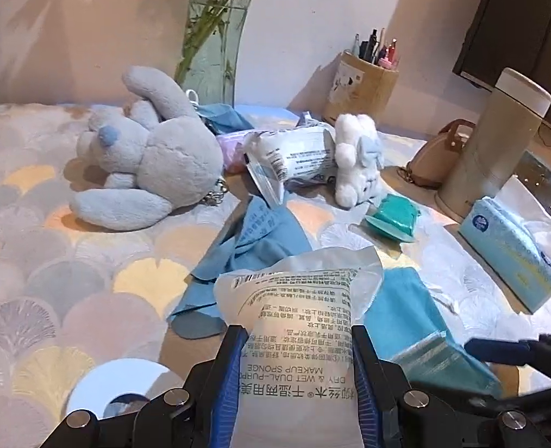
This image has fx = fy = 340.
Operator: Is the surface at x=500, y=407 less than 2 inches away from where the picture was taken? Reply YES or NO.
Robot: NO
Operator: Distance from the surface at x=539, y=104 to the surface at x=483, y=81? Answer in a sentence.
Robot: Measured in 3D, the distance from the surface at x=483, y=81 to the surface at x=539, y=104 is 9.5 inches.
Operator: Need the farther of the surface at x=7, y=213 and the surface at x=483, y=81 from the camera. Answer in a sentence.
Robot: Seen from the camera, of the surface at x=7, y=213 and the surface at x=483, y=81 the further one is the surface at x=483, y=81.
